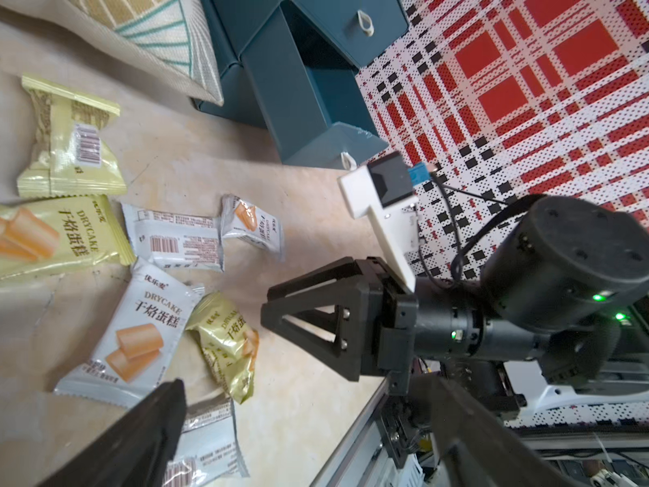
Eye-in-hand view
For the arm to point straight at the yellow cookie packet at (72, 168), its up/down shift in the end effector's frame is 1.9 in up.
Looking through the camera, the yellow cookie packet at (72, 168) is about 6.9 in away.
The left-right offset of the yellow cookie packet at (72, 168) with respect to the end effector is 5.9 in to the left.
